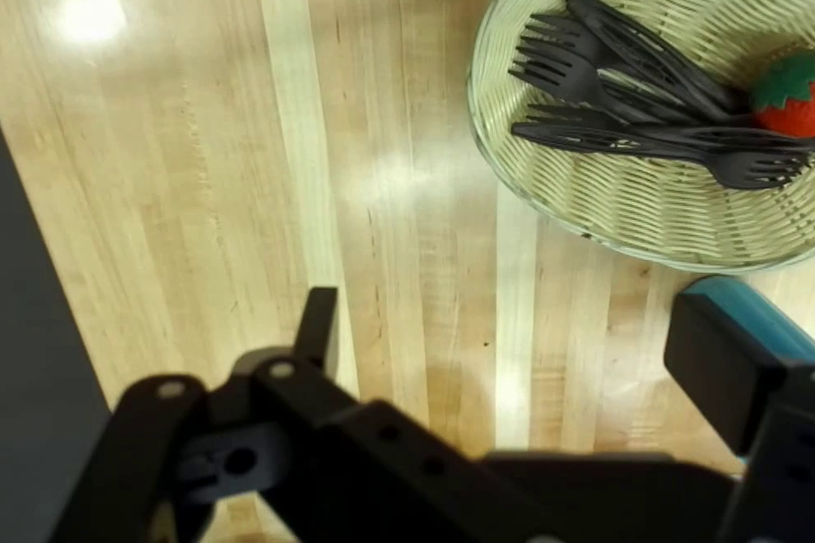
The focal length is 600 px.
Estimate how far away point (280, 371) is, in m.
0.111
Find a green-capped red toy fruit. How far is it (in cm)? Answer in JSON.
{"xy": [803, 89], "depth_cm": 29.9}
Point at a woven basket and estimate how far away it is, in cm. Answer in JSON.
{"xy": [741, 5], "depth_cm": 32.3}
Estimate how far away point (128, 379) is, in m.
0.467
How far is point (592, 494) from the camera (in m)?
0.087
